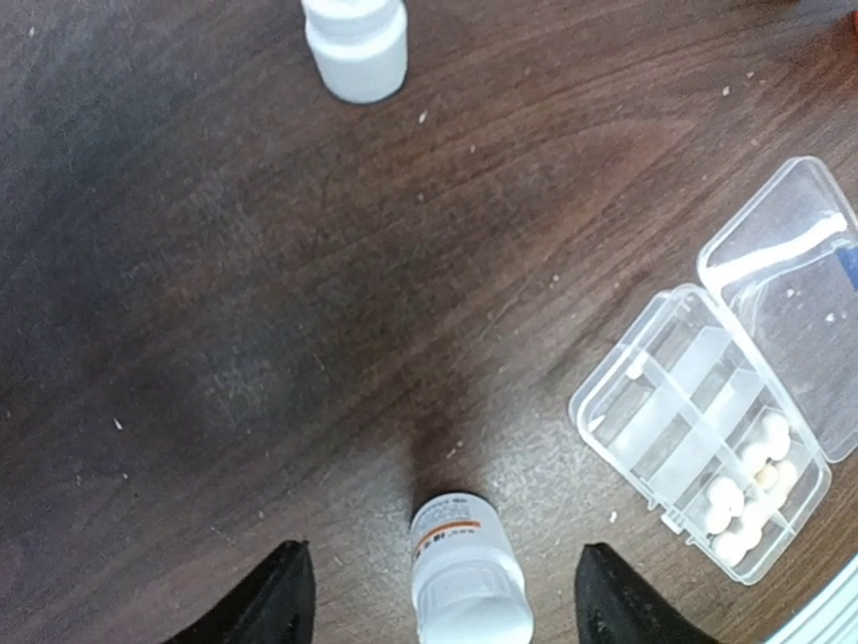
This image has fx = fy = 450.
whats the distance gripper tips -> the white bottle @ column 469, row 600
roughly 0.012 metres
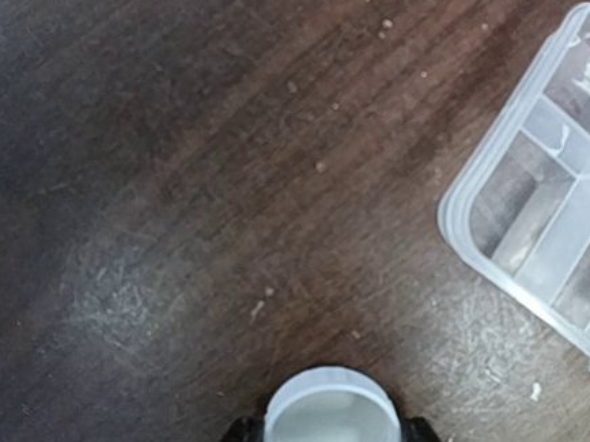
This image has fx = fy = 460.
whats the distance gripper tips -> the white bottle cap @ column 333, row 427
roughly 0.005 metres
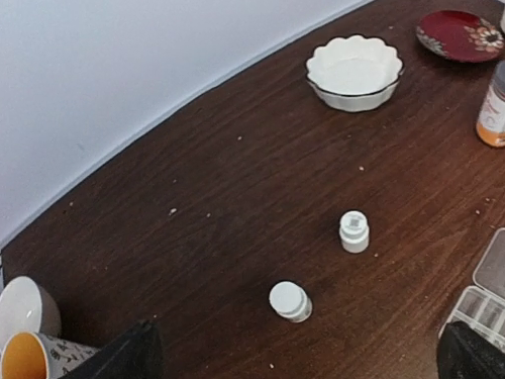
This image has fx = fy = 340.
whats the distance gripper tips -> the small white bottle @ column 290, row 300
roughly 0.203 metres
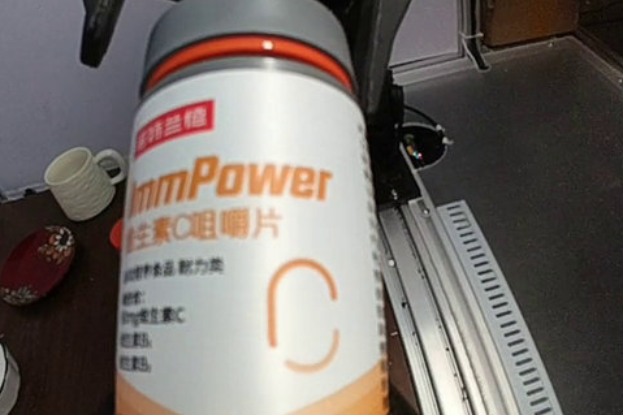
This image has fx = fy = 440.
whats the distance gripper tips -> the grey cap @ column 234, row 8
roughly 0.087 metres
